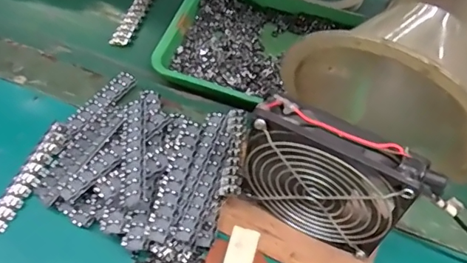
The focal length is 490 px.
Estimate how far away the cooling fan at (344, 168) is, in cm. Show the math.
Endpoints: (252, 113), (441, 194)
Actual size ≈ 15.4 cm
Apparent size = sqrt((441 - 252)^2 + (194 - 113)^2) = 206 px
Distance from the camera = focal length * actual size / apparent size = 490 * 15.4 / 206 = 36.6 cm
